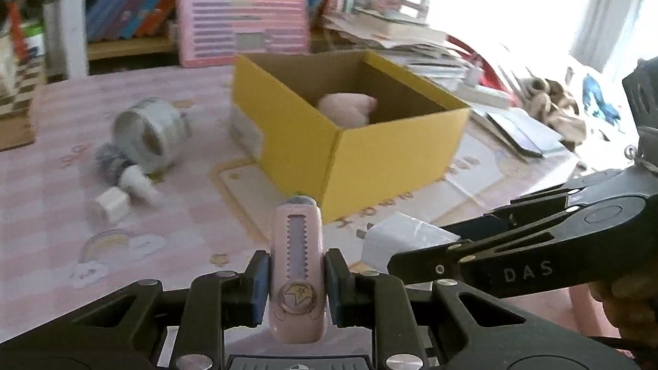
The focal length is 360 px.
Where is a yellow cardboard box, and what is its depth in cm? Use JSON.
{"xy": [351, 170], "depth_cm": 34.9}
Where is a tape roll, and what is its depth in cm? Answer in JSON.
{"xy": [151, 133], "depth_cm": 37.4}
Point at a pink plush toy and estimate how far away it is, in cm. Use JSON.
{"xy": [346, 109], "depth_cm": 47.0}
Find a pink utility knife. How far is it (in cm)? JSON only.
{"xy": [298, 289], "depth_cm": 13.3}
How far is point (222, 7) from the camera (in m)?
0.698
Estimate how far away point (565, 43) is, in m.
2.403
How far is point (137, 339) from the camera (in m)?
0.067
